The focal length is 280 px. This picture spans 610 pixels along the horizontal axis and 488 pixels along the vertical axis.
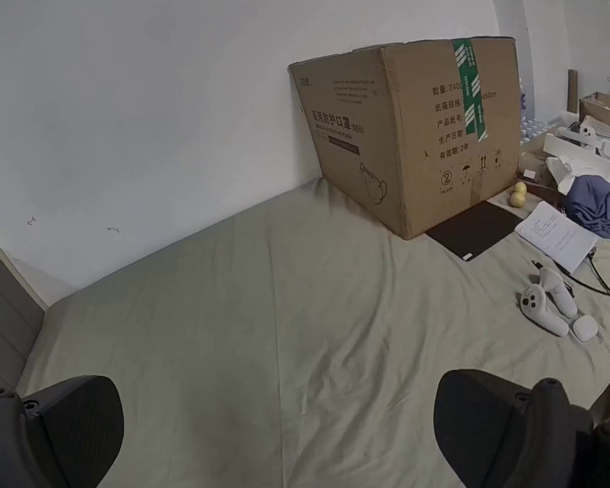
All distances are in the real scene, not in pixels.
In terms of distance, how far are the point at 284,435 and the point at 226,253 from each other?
0.634 metres

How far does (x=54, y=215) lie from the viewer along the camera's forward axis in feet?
2.850

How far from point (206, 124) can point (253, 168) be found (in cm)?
26.4

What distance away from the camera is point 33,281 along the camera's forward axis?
3.061 ft

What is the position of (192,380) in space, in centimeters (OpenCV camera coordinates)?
(-24.2, 30.4, 55.0)

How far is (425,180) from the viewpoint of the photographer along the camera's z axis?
0.677 metres

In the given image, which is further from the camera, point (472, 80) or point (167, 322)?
point (167, 322)

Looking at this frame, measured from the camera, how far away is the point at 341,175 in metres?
1.030

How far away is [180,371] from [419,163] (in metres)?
0.753

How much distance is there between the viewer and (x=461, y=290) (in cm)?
57.1

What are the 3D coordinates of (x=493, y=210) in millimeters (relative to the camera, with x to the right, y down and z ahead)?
(580, -101, 755)

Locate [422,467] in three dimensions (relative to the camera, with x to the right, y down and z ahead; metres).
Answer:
(0.189, 0.336, 0.325)

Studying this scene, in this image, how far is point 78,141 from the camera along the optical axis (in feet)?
2.613

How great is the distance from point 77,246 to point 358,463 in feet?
4.187

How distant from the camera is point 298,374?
1.703 ft

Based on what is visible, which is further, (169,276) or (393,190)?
(169,276)

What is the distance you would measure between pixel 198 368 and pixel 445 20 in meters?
1.798

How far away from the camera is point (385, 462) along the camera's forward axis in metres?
0.348

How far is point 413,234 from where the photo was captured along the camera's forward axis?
759 millimetres

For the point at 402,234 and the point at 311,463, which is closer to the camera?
the point at 311,463

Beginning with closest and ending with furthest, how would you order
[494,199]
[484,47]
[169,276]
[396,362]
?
[396,362] → [484,47] → [494,199] → [169,276]

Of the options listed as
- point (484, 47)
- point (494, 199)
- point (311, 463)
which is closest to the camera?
point (311, 463)

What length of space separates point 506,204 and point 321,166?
0.751m
